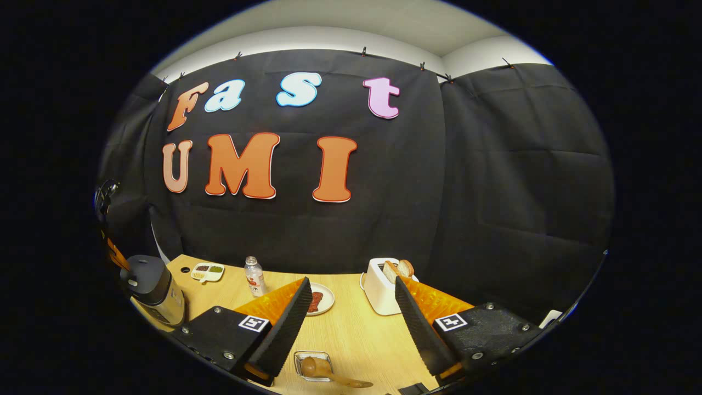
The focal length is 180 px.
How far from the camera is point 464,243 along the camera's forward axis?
0.66 metres

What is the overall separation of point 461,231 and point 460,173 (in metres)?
0.32

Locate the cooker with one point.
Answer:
(154, 287)

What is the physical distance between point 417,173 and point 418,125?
0.29m

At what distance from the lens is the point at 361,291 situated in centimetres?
61.1

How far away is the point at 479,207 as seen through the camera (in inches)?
24.56

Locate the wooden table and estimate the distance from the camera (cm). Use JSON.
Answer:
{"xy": [362, 334], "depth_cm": 36.7}

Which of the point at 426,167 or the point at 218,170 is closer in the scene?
the point at 218,170

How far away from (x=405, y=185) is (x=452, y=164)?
0.31 meters

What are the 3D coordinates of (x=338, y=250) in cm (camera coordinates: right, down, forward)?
(-6.4, 25.8, 78.4)

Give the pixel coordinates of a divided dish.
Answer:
[205, 270]

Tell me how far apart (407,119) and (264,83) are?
0.73 m

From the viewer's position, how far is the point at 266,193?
679 mm

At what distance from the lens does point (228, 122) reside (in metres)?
0.57

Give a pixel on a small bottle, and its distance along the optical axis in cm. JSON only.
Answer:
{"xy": [254, 277], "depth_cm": 45.7}

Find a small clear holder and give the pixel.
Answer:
(312, 361)

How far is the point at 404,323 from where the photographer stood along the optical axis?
0.41 meters

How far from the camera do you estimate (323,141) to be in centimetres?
69.0

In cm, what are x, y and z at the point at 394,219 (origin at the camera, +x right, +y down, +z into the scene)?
(19.8, 9.6, 81.0)

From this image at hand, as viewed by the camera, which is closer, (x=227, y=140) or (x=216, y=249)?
(x=227, y=140)

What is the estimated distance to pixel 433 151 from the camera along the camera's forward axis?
80.9cm
